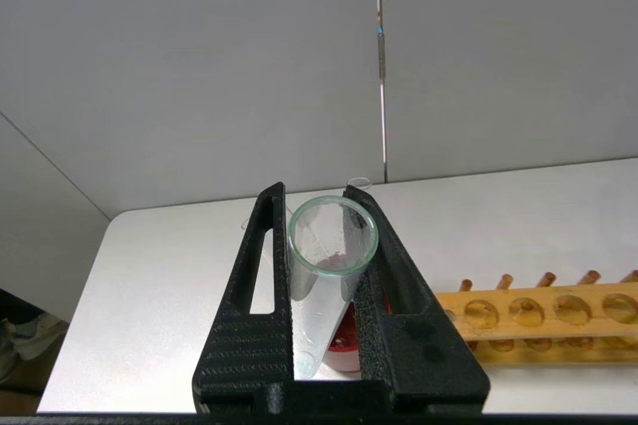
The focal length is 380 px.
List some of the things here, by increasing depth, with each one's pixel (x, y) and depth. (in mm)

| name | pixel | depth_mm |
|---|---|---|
| clear glass beaker | [363, 183] | 477 |
| white shoe | [48, 327] | 1271 |

